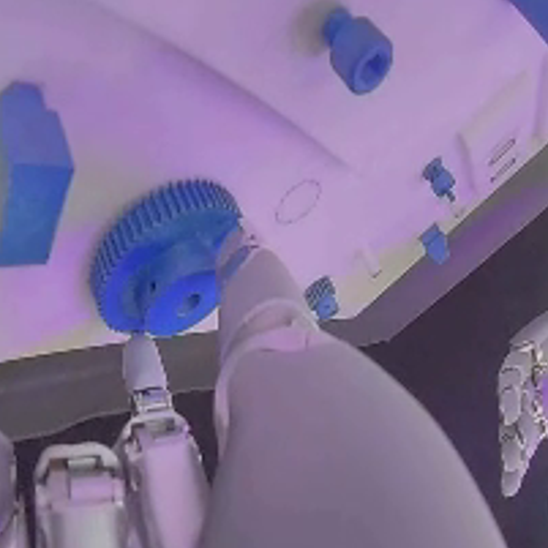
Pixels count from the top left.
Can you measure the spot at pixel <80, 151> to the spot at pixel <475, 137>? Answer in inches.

8 in

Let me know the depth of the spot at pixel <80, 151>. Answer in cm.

9 cm

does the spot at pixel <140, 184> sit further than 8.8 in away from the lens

no

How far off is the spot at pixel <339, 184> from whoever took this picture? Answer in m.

0.18 m

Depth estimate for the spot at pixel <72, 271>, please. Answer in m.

0.12 m

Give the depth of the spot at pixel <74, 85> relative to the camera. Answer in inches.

3 in

